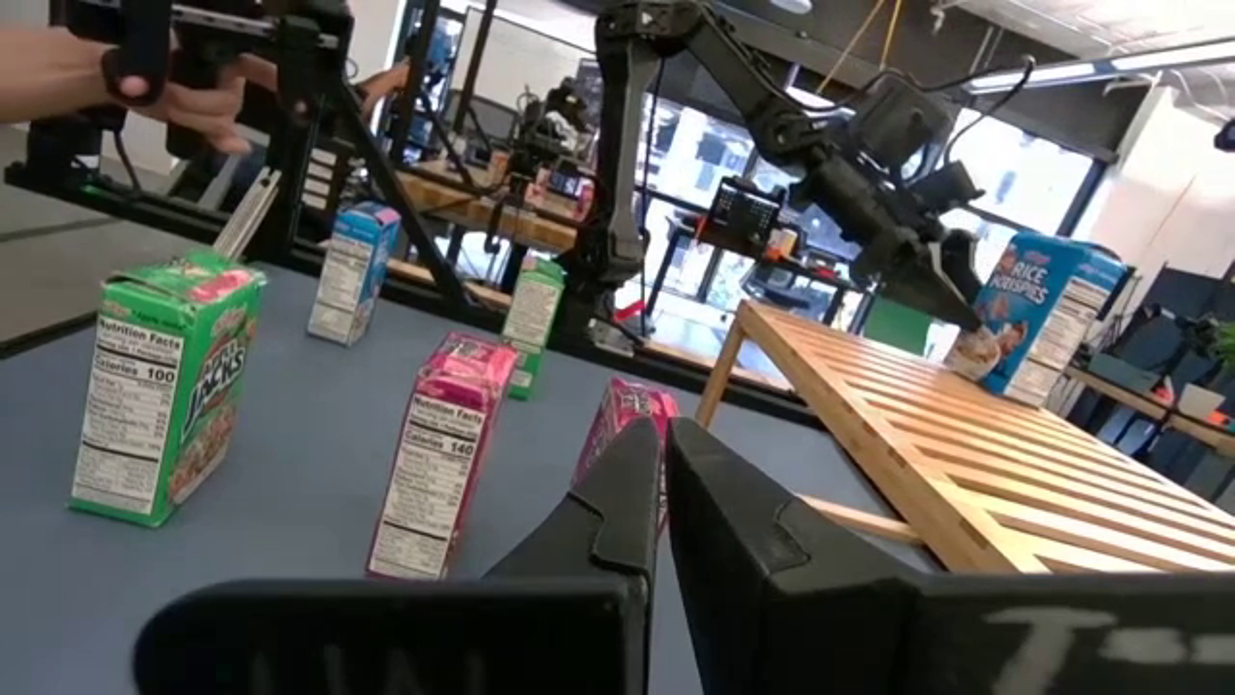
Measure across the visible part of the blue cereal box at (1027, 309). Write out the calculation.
True size ≈ 7.8 cm
Opposite edges: (986, 285), (1079, 340)
Size in pixels = sqrt((1079 - 986)^2 + (340 - 285)^2) = 108 px
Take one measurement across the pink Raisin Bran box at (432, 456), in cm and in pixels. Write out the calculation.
True size ≈ 4.0 cm
Opposite edges: (399, 446), (480, 472)
Size in pixels = sqrt((480 - 399)^2 + (472 - 446)^2) = 85 px
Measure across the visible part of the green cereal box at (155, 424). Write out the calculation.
True size ≈ 13.1 cm
Opposite edges: (136, 523), (189, 256)
Size in pixels = sqrt((189 - 136)^2 + (523 - 256)^2) = 272 px
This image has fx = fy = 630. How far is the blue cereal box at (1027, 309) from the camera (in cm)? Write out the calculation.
Distance = focal length * true size / size in pixels = 630 * 7.8 / 108 = 45.5 cm
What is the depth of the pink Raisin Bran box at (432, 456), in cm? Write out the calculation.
Distance = focal length * true size / size in pixels = 630 * 4.0 / 85 = 29.6 cm
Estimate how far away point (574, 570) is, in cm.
6.0
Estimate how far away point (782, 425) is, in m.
0.785
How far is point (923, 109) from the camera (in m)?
0.534
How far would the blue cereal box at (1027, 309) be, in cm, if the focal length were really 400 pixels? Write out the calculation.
Distance = focal length * true size / size in pixels = 400 * 7.8 / 108 = 28.9 cm
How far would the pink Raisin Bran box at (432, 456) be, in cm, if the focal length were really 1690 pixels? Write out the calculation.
Distance = focal length * true size / size in pixels = 1690 * 4.0 / 85 = 79.5 cm
